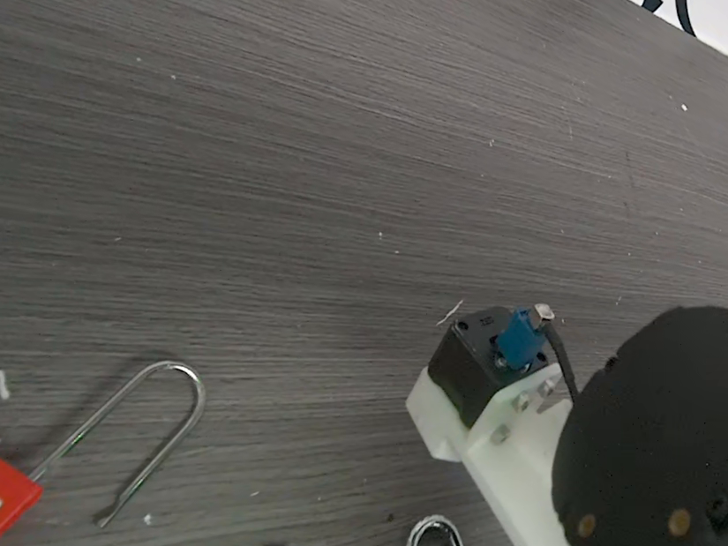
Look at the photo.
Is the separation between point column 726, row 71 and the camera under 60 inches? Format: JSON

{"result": true}

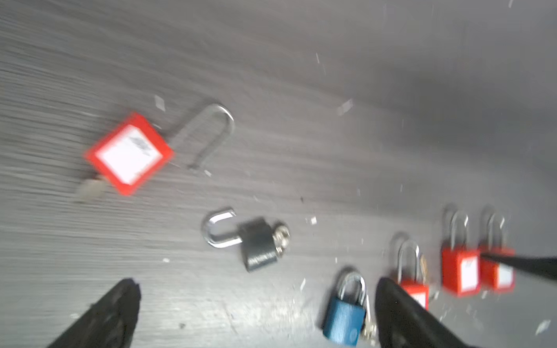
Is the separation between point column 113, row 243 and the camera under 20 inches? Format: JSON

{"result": true}

